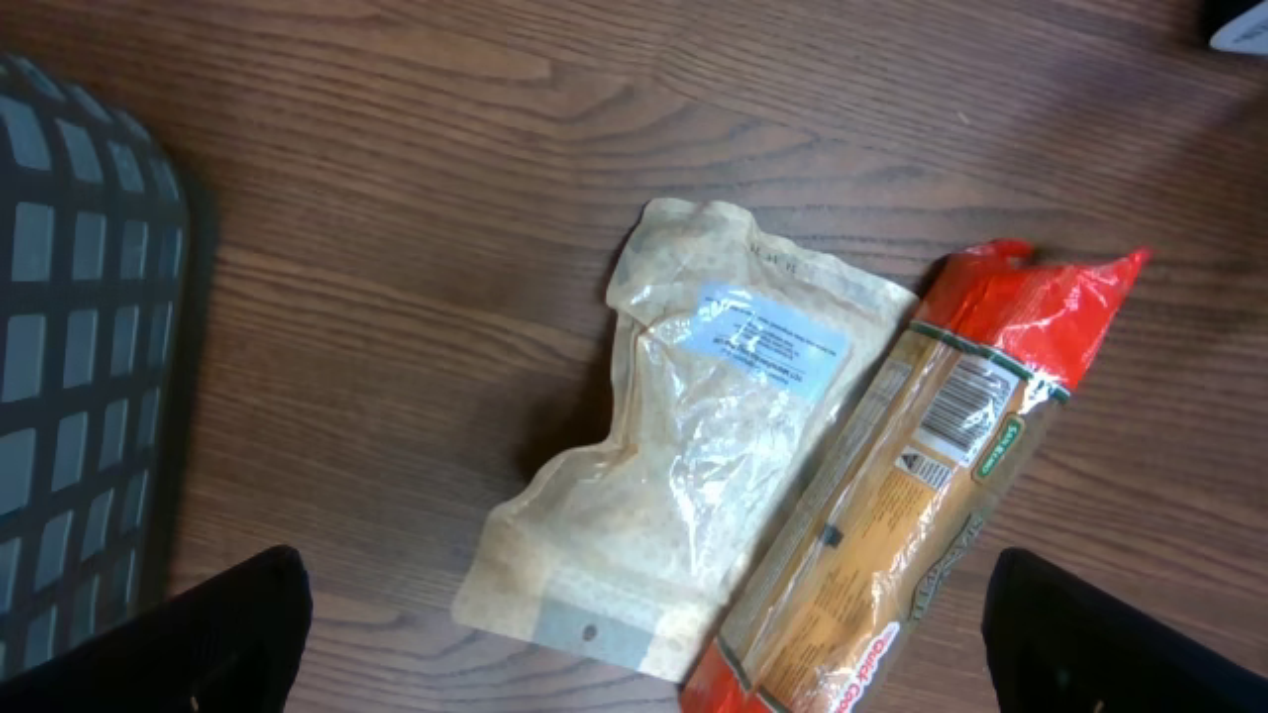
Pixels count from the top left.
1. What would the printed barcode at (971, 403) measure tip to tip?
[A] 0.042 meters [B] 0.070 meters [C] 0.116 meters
A
